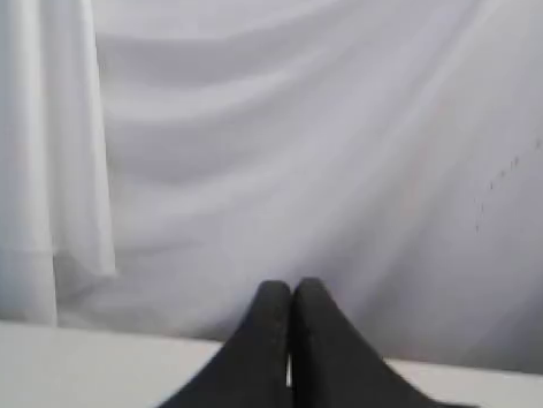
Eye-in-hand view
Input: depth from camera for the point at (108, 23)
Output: 744 mm
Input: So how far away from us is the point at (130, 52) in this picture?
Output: 760 mm
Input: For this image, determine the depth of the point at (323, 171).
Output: 836 mm
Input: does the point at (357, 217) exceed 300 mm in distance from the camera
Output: yes
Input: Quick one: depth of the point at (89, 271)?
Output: 861 mm
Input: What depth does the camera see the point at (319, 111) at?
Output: 818 mm
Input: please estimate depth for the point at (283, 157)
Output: 837 mm
